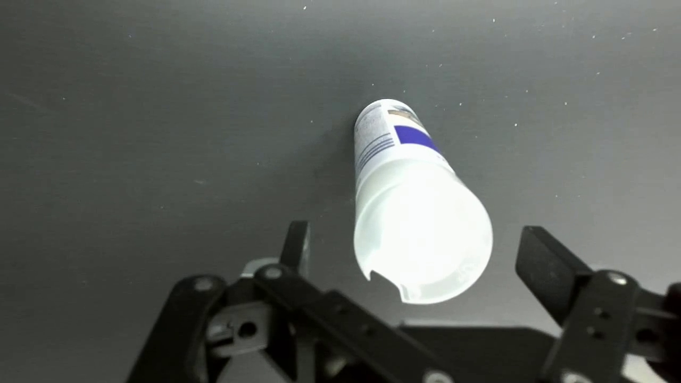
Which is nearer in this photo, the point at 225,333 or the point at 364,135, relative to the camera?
the point at 225,333

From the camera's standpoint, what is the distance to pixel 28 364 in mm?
506

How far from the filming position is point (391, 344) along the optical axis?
79 mm

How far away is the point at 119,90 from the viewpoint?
0.360 m

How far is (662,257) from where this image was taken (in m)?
0.432

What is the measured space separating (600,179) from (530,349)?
378 mm

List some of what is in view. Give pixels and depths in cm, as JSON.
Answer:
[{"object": "lid", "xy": [425, 233], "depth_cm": 18.8}]

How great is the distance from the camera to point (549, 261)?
136 millimetres

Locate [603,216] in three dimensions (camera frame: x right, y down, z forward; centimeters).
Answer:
(27.4, 2.5, 41.1)

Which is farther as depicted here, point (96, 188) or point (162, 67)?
point (96, 188)

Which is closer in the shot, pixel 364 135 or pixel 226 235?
pixel 364 135

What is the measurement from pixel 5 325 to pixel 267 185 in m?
0.385

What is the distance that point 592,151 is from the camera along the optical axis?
38.2 cm

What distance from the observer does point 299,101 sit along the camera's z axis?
363 millimetres

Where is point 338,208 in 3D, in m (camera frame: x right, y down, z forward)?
(-0.004, 0.015, 0.410)

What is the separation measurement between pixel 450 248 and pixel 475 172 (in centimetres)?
22.3

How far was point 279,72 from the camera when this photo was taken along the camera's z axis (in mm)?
352
